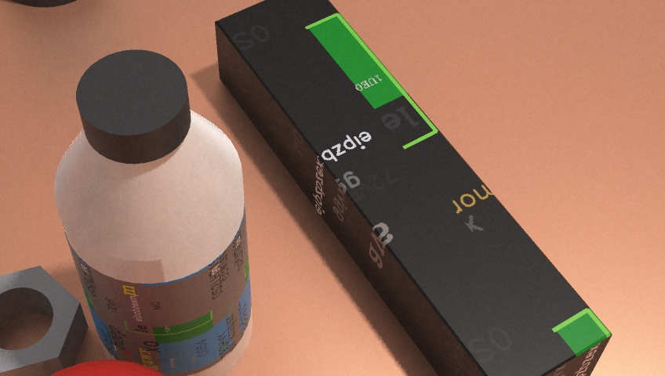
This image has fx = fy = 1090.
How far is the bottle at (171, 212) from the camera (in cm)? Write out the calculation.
True size ≈ 5.5 cm
Endpoints: (61, 220), (245, 208)
Size in the image = sqrt((245 - 61)^2 + (220 - 208)^2) = 184 px
Distance from the camera = focal length * true size / size in the image = 1090 * 5.5 / 184 = 32.6 cm
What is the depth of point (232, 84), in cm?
46.5
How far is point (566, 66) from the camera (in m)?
0.488
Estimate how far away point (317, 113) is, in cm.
42.1
